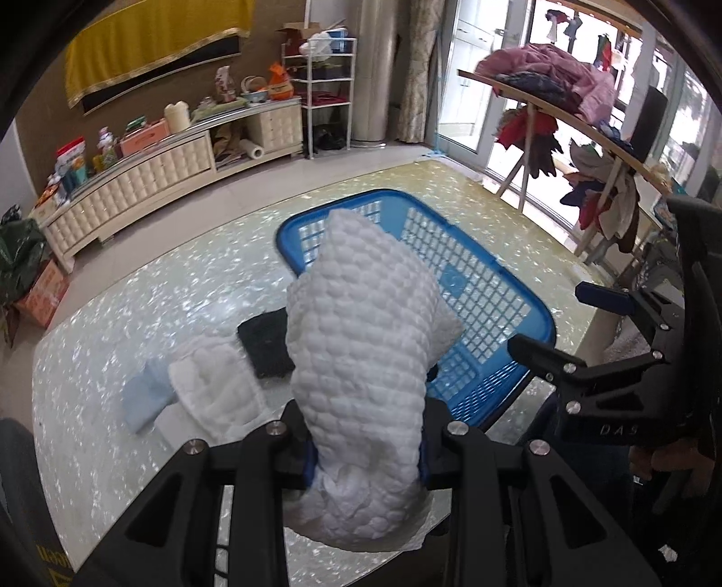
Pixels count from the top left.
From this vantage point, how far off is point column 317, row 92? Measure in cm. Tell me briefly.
From the viewpoint of this photo, point column 317, row 92 is 139.4 centimetres away.
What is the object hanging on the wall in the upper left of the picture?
It is a yellow cloth draped over a dark, flat panel that resembles a television.
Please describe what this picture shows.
A black gripper holds a white, textured cloth above a shiny, speckled table with a blue plastic basket and other fabric items, while a cabinet and piles of clothes are visible in the background.
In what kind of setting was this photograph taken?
The photograph was taken indoors, in what appears to be a living area with large glass doors.
